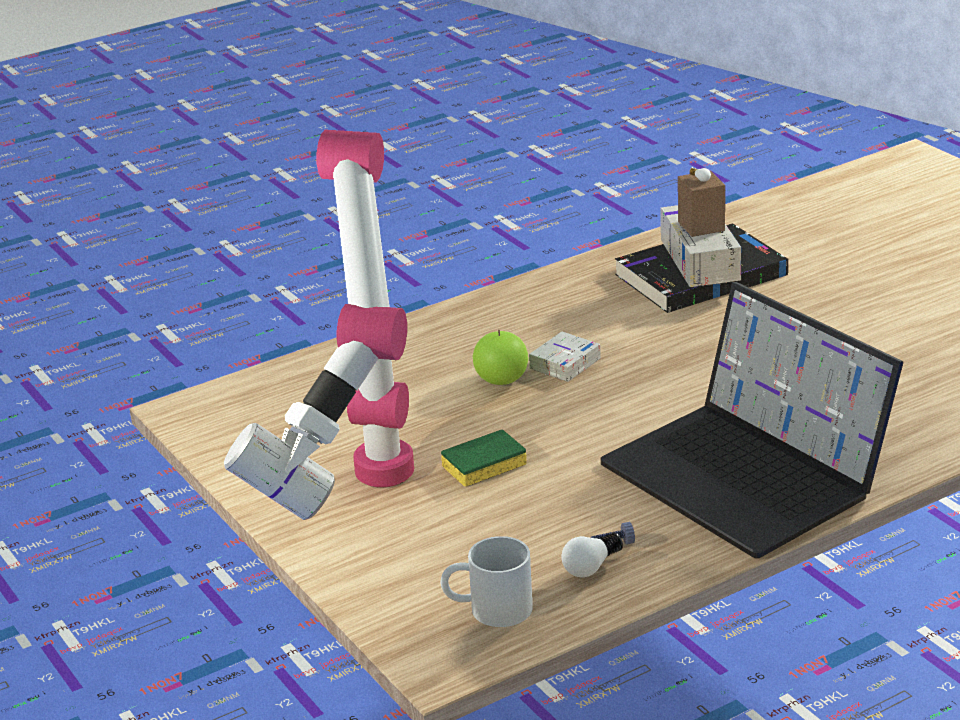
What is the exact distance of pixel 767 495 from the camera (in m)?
2.63

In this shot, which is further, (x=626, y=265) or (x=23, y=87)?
(x=23, y=87)

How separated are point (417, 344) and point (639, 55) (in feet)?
12.09

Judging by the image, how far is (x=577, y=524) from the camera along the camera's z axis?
2620 mm

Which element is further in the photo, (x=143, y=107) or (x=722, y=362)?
(x=143, y=107)

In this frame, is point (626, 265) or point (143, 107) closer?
point (626, 265)

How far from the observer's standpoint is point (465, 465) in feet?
8.90

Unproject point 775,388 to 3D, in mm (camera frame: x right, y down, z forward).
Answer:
(414, 40, 2735)

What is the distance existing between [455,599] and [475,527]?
7.55 inches

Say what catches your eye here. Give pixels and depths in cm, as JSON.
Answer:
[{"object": "mug", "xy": [496, 581], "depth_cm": 240.1}, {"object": "laptop", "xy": [771, 429], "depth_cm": 274.8}]

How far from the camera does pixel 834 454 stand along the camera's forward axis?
2.66 meters

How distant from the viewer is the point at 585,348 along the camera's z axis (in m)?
2.98

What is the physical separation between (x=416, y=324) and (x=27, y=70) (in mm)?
4016

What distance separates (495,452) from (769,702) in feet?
3.88

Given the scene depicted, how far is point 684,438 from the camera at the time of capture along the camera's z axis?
276.9 cm

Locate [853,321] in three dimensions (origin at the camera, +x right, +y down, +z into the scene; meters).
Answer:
(0.585, -0.060, 3.060)

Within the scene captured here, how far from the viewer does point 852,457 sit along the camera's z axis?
2.64 metres

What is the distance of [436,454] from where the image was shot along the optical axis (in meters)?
2.79
